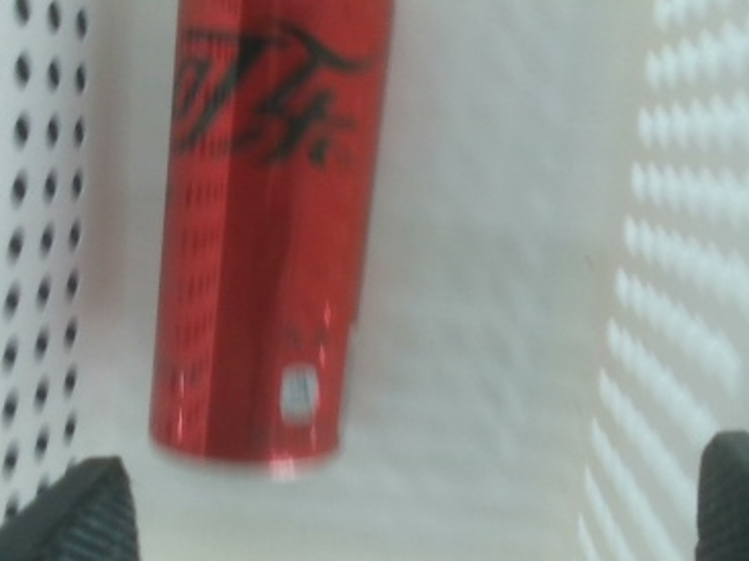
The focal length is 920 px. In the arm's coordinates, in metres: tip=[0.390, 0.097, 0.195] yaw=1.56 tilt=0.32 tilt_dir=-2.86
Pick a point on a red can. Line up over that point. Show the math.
Red can: pixel (258, 200)
Where the gripper would land: (466, 341)
Gap right in the picture ≈ -0.045 m
Gap up in the picture ≈ 0.043 m
Picture right, in the arm's axes = (cos(yaw), sin(yaw)) = (cos(1.56), sin(1.56)) = (0.011, 1.000)
Picture up, in the arm's axes = (-sin(yaw), cos(yaw)) = (-1.000, 0.011)
Move = gap right · picture right + gap up · picture up = -0.045 · (0.011, 1.000) + 0.043 · (-1.000, 0.011) = (-0.043, -0.045) m
Target = tip + move = (0.390, 0.097) + (-0.043, -0.045) = (0.347, 0.052) m
Distance to move = √((-0.043)² + (-0.045)²) = 0.062 m
Lined up already (within 0.02 m)? 0.062 ≥ 0.02, so no
